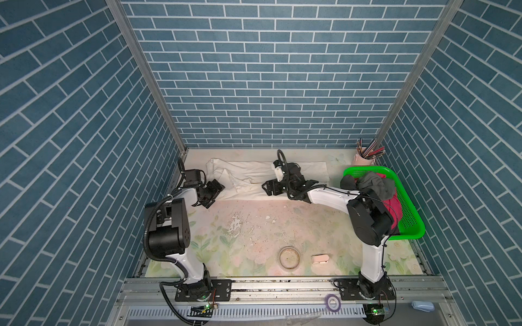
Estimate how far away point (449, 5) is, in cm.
71.6
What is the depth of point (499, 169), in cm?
58.4
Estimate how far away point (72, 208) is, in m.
0.565
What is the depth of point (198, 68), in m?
0.891
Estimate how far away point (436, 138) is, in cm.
80.1
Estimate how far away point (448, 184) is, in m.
0.745
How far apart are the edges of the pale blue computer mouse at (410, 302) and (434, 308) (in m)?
0.070
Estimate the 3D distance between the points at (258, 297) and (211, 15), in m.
1.066
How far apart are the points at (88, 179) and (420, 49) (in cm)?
132.2
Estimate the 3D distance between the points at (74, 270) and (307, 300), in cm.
74.6
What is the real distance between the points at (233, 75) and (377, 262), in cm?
91.5
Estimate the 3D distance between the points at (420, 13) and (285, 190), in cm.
83.7
